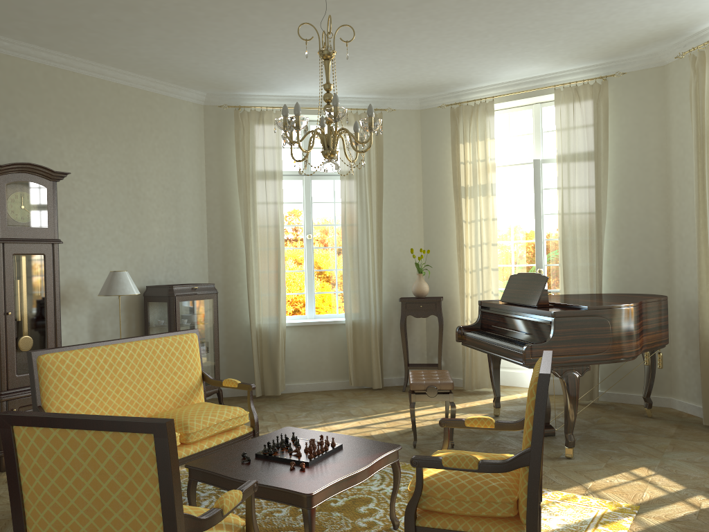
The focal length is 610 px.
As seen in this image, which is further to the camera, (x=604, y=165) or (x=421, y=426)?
(x=604, y=165)

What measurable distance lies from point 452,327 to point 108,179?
430cm

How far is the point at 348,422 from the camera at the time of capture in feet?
19.8

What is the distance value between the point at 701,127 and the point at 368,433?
410cm

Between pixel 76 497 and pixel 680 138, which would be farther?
pixel 680 138

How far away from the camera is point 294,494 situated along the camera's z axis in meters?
2.92

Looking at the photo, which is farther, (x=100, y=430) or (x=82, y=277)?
(x=82, y=277)

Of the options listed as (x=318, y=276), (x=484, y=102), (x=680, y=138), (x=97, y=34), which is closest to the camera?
(x=97, y=34)

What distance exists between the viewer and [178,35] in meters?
5.38

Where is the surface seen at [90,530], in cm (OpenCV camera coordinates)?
(-90, 90, 208)

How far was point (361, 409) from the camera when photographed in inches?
258

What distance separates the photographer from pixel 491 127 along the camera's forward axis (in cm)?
711

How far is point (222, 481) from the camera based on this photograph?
3195mm

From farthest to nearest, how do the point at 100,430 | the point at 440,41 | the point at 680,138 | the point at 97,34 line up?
the point at 680,138, the point at 440,41, the point at 97,34, the point at 100,430

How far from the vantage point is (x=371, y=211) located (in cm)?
751

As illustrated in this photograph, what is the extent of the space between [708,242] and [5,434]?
5.59 m

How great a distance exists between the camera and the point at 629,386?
6504 mm

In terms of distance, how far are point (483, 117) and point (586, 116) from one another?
3.83ft

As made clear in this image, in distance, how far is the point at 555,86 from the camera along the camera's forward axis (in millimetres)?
6869

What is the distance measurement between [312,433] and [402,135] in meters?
4.81

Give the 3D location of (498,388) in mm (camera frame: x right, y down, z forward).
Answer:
(1438, 1218, 6118)

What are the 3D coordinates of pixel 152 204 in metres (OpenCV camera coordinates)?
(-2.20, -0.67, 6.68)

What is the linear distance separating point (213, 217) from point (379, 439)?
135 inches
